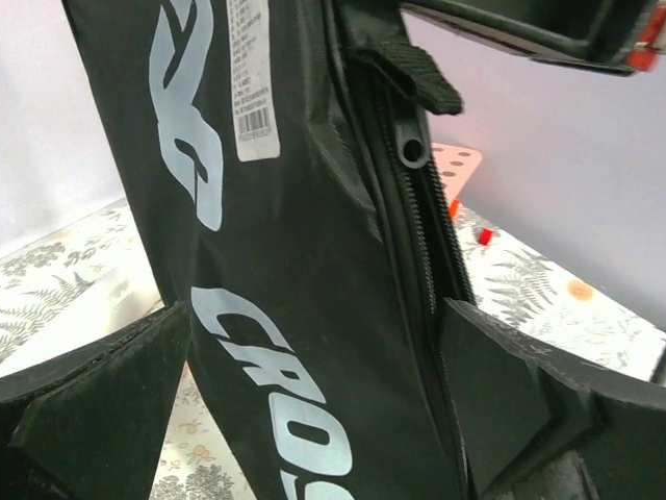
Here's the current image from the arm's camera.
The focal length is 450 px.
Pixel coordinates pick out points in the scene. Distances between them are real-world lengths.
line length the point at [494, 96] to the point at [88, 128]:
57.0 centimetres
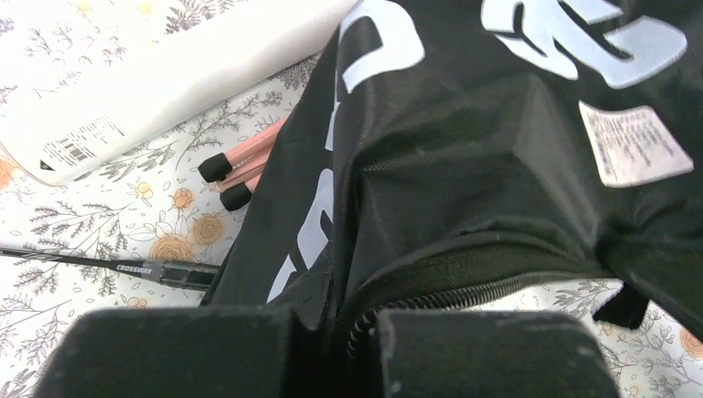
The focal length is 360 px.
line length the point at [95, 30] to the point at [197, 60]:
14.3 centimetres
